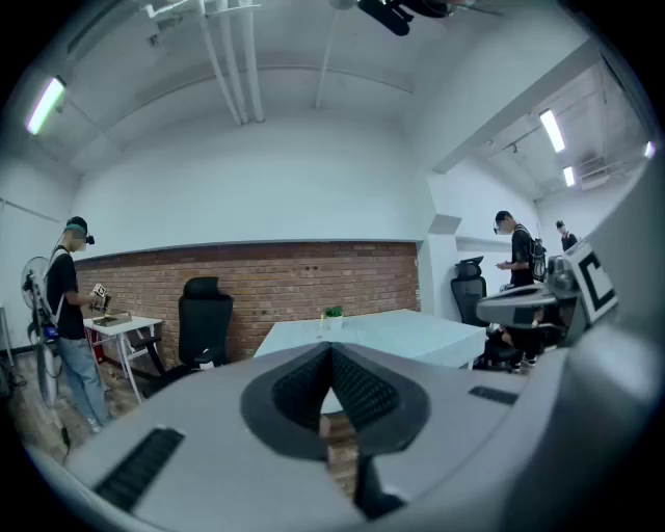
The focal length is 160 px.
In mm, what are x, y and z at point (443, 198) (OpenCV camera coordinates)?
(1090, -662, 1295)

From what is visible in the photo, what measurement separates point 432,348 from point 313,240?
3.518 feet

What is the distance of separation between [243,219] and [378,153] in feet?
4.922

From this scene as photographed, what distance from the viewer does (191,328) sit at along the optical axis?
88.4 cm

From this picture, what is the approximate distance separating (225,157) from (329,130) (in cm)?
107.8

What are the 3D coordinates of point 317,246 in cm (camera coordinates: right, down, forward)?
(-13.4, -16.6, 135.3)

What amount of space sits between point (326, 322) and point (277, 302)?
431 mm

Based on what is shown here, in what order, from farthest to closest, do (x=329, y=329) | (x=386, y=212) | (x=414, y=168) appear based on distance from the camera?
(x=414, y=168) → (x=386, y=212) → (x=329, y=329)

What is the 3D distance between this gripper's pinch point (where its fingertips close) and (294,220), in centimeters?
119.8

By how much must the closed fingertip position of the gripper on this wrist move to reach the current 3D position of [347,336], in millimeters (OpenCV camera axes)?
(77, 355, 750)

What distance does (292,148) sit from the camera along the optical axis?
125.2 centimetres

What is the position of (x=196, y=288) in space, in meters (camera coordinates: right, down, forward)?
(-1.020, 0.170, 0.956)

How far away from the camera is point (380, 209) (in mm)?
1357

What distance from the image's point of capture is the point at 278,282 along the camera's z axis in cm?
125.6

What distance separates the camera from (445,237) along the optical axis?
1438mm

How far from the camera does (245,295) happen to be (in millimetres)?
1187

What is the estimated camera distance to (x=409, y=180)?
1.479 m

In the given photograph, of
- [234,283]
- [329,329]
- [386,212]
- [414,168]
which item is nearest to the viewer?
[329,329]

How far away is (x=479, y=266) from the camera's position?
131.3 centimetres

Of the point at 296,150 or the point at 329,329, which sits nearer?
the point at 329,329

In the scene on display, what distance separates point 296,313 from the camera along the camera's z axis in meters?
1.255

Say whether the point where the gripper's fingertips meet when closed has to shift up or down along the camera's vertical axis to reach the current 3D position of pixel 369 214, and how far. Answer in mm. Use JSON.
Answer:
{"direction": "up", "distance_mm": 507}

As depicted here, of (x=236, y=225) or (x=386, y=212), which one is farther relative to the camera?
(x=386, y=212)

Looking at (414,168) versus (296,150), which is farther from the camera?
(414,168)

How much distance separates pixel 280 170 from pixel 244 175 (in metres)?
0.312

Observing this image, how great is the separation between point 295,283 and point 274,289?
0.591 ft

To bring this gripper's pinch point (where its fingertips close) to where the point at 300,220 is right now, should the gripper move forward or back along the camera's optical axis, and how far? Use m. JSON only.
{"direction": "forward", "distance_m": 1.092}
